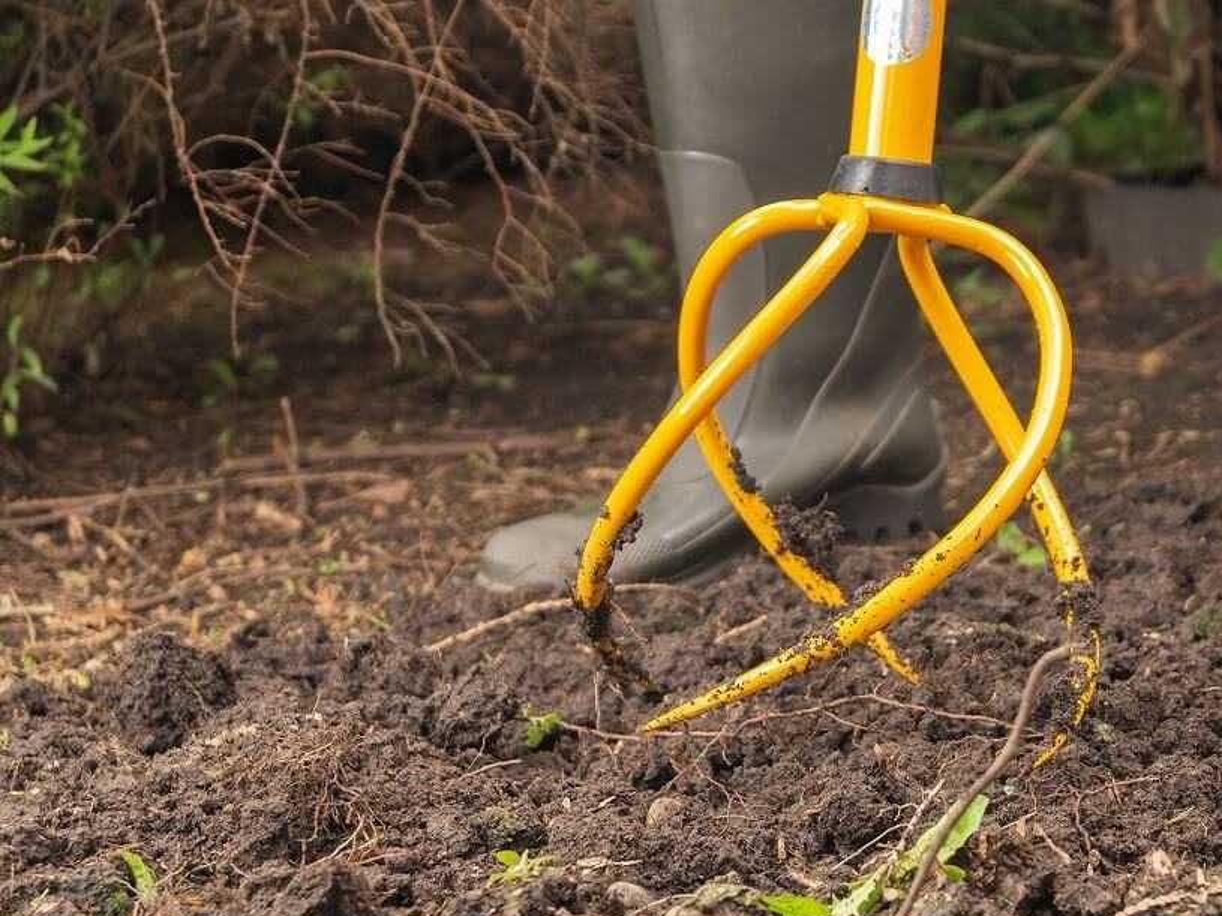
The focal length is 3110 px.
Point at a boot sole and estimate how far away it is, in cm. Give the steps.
Pixel: (855, 519)
Endpoints: (660, 579), (942, 493)
Apparent span = sqrt((942 - 660)^2 + (579 - 493)^2) = 295 px
True span: about 16.8 cm
Depth = focal length * true span / apparent span = 3110 * 16.8 / 295 = 177.1 cm
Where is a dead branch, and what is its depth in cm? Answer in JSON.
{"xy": [933, 856], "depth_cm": 122.3}
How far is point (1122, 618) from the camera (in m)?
1.574
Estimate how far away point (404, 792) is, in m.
1.407
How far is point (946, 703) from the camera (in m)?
1.475
